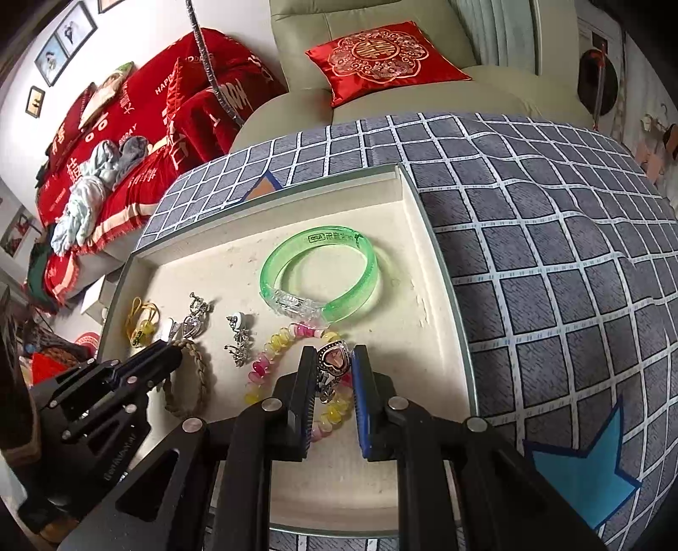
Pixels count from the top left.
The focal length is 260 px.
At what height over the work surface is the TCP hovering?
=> ~0.7 inches
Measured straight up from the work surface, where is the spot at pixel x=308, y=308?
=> ~0.9 inches
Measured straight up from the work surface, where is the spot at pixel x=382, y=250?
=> ~0.0 inches
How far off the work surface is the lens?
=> ~5.6 inches
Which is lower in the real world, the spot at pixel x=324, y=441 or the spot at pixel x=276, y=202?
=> the spot at pixel x=324, y=441
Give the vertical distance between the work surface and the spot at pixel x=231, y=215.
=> ~1.1 inches
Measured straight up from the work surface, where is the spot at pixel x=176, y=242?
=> ~1.0 inches
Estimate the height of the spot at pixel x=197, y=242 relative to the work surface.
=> ~0.6 inches
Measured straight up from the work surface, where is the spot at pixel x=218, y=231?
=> ~0.7 inches
